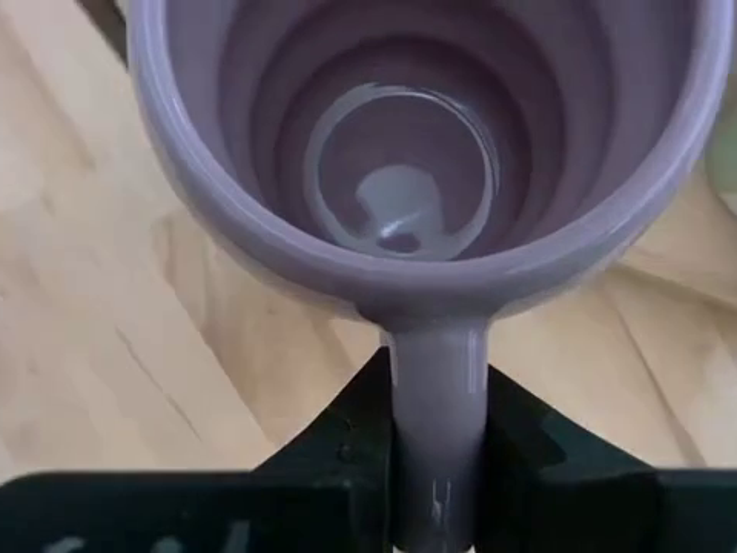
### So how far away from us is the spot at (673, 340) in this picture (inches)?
10.3

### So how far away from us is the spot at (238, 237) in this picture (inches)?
2.6

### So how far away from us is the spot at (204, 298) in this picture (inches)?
9.0

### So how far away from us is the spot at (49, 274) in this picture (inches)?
8.7

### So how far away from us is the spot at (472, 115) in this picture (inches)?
5.1

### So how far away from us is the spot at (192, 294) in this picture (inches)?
9.0

